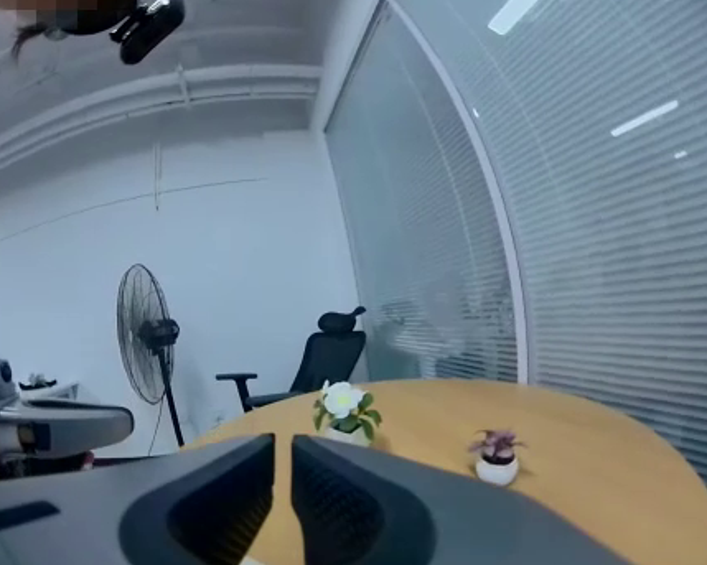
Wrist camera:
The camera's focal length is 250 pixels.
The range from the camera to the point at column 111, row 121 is 117cm.
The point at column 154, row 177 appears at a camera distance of 153cm.
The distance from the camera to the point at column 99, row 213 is 132cm.
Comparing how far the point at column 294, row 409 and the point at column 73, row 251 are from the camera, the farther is the point at column 73, row 251.
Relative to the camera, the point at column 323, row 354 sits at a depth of 137cm.
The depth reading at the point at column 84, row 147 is 132cm.
